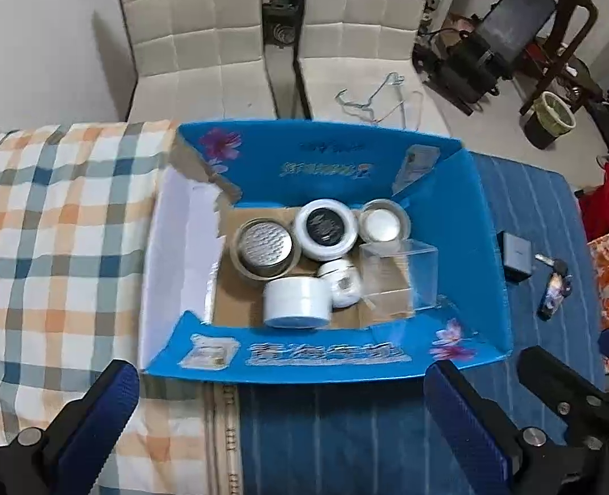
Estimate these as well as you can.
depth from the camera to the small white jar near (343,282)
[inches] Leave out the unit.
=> 15.2
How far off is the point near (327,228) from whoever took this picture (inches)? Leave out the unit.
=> 15.9
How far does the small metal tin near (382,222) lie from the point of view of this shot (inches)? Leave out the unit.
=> 16.3
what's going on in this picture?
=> a gripper is held over an open blue cardboard box with small round containers and a clear plastic box inside, set on checked and blue fabric near two pale chairs.
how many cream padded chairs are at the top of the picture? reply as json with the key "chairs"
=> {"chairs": 2}
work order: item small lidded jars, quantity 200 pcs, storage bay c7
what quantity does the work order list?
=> 200 pcs
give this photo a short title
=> open blue box of small containers
